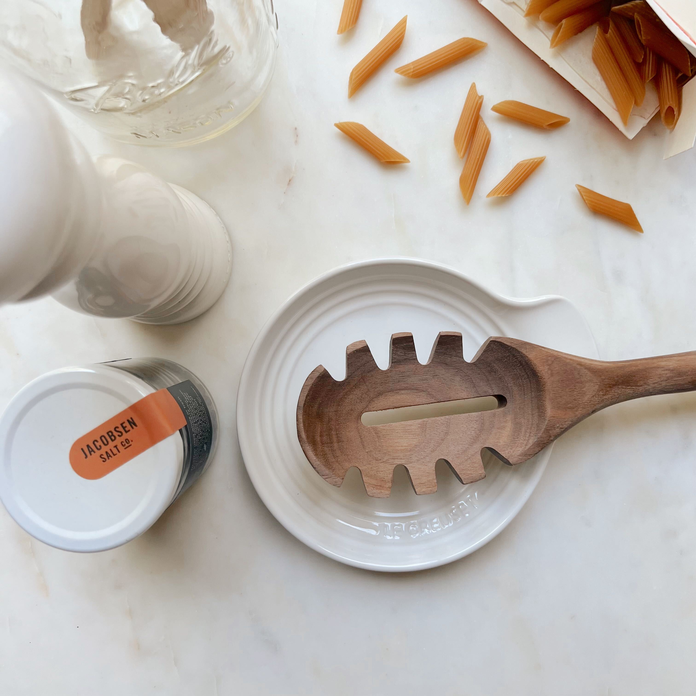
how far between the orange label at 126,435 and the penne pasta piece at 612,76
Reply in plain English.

About 232 millimetres apart.

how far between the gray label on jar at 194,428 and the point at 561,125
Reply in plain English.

About 197 millimetres apart.

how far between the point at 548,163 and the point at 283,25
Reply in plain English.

About 126 millimetres apart.

